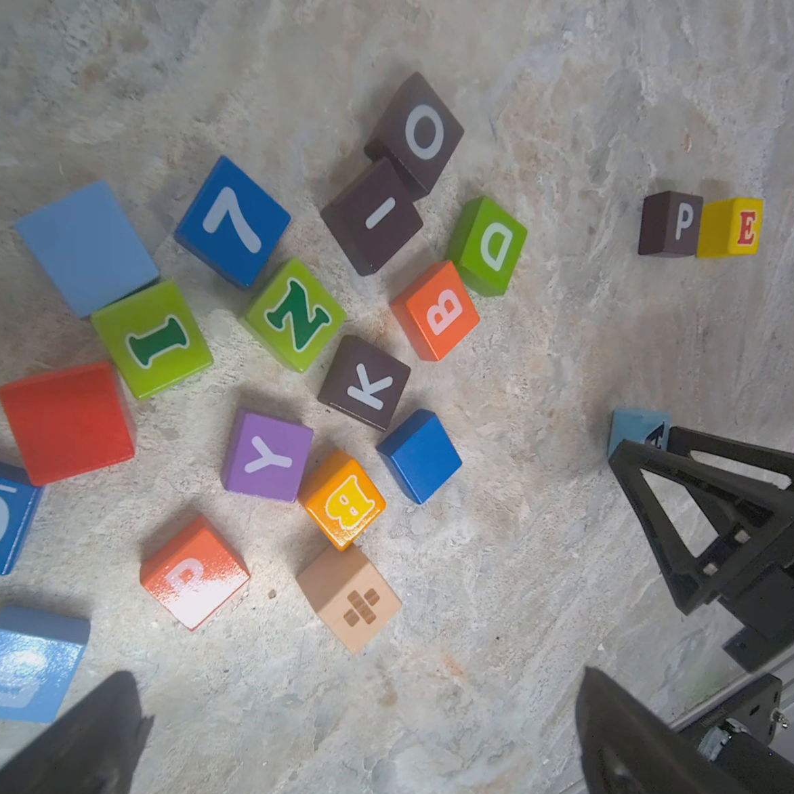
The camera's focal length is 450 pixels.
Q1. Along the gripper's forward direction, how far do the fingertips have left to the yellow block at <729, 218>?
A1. About 221 millimeters

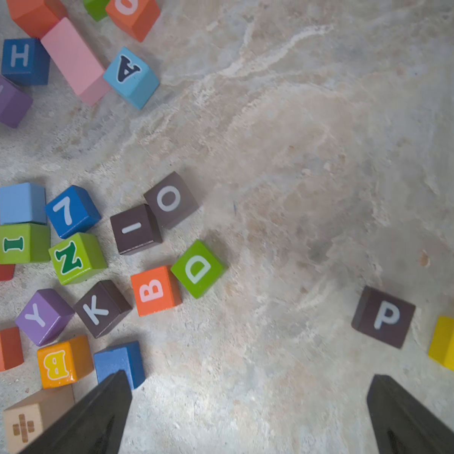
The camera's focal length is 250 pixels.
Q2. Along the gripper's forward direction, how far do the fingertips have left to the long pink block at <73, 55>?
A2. About 190 millimeters

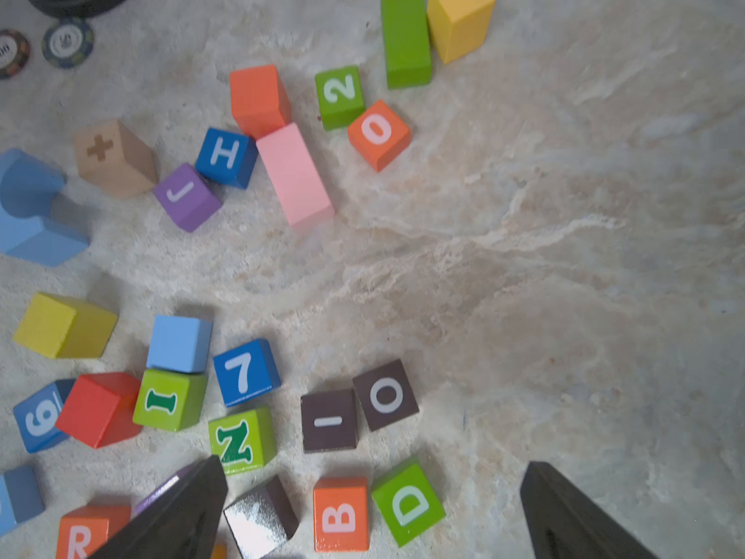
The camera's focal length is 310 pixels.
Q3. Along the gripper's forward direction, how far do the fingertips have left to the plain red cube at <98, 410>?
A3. About 65 millimeters

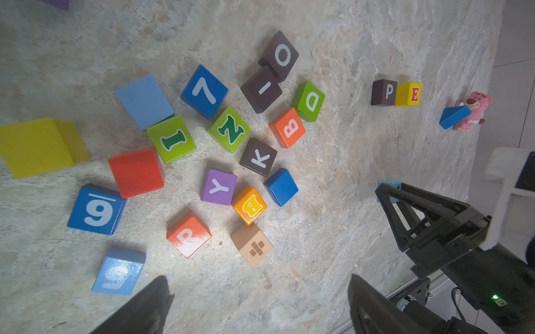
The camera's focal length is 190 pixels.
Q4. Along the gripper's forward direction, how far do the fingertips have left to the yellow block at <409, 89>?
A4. About 222 millimeters

